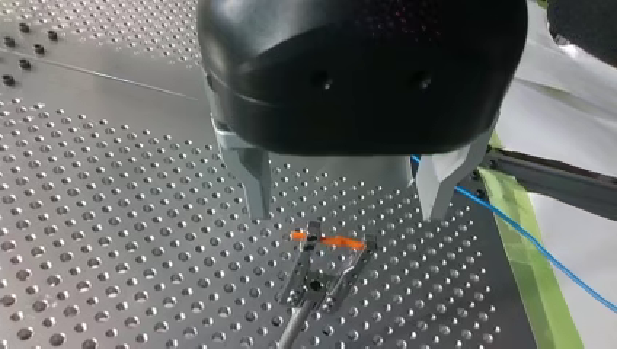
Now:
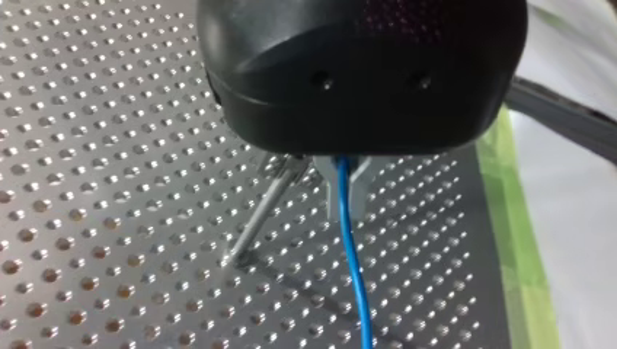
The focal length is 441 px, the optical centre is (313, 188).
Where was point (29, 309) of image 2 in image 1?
out of view
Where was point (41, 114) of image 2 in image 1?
[89, 256]
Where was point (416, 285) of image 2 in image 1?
out of view
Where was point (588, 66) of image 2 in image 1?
[604, 135]
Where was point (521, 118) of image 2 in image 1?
[541, 199]
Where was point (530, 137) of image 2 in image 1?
[554, 217]
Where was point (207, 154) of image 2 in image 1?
[237, 275]
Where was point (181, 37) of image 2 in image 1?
[209, 166]
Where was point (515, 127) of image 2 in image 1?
[537, 209]
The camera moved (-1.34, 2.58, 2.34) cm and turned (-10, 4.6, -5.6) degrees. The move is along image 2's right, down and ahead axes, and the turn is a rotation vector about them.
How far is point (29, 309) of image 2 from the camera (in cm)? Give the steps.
In image 1: out of view, so can't triangulate
Estimated depth ~ 23.8 cm
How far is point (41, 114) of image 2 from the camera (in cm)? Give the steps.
In image 1: (89, 256)
Lens distortion: small
Corrected for the turn = (89, 256) rotated by (10, -4.6, 5.6) degrees = (42, 155)
Disparity in y = 155 - 114 = 41 px
Pixels from centre = 155 - 188 = -33 px
Depth = (focal length * move down - pixels from centre * move ahead) / disparity = (441 * 2.58 - (-33) * 2.34) / 41 = (1137.78 - (-77.22)) / 41 = 1215 / 41 = 29.6 cm
